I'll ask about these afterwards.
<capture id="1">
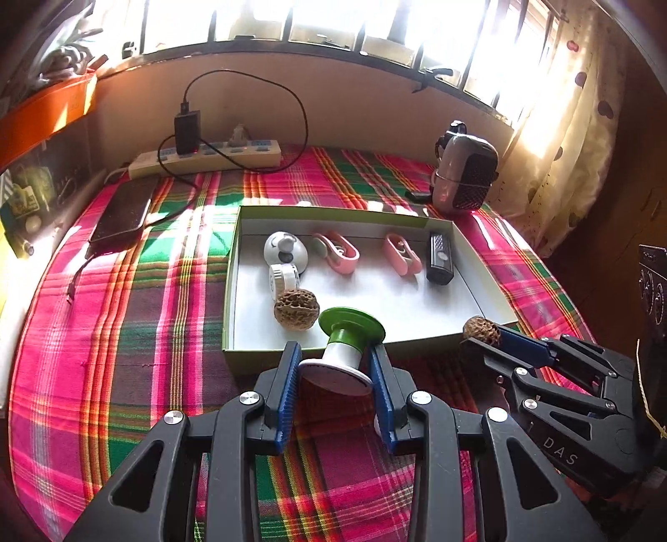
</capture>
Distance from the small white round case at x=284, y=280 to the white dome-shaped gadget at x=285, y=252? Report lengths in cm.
3.7 cm.
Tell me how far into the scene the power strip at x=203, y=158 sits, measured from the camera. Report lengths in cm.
31.9 cm.
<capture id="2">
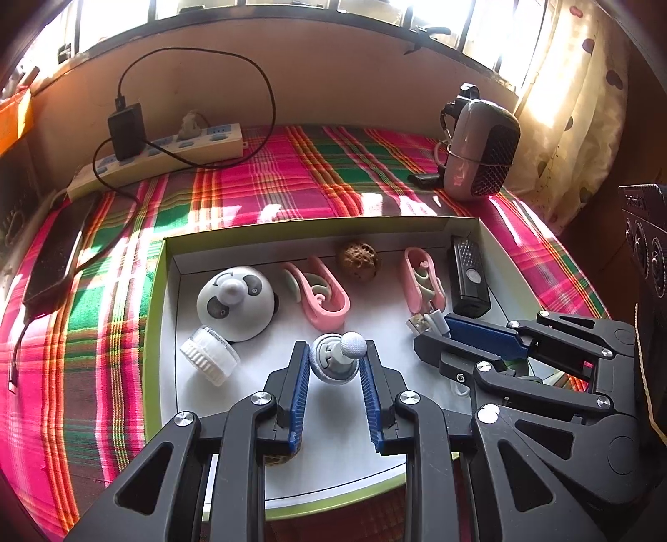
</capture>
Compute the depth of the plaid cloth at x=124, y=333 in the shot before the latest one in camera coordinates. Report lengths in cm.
14.9 cm.
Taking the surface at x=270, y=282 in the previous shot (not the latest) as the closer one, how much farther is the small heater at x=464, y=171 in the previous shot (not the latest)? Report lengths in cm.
11.4 cm.
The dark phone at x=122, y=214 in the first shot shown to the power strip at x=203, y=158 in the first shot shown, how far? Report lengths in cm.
15.5 cm.
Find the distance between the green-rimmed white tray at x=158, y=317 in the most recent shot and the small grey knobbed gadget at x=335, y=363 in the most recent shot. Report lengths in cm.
9.2 cm.
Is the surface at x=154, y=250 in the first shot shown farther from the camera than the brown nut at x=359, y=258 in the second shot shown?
Yes.
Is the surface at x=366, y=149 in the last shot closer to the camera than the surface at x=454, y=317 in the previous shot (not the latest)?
No.
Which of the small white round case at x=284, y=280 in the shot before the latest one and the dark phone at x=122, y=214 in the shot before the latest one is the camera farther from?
The dark phone.
